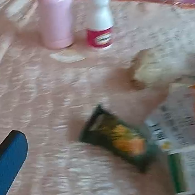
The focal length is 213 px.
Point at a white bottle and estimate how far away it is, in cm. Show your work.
Pixel: (99, 20)
Endpoints: (86, 19), (113, 19)
Size in the image = 113 - 86 = 27 px
True size ≈ 4.9 cm
Depth = focal length * true size / size in the image = 213 * 4.9 / 27 = 38.7 cm
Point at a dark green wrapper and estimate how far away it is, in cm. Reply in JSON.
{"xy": [119, 144], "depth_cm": 22.4}
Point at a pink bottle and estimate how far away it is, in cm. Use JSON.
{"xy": [54, 6], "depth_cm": 35.1}
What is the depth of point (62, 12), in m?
0.365
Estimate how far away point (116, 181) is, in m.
0.212
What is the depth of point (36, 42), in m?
0.423
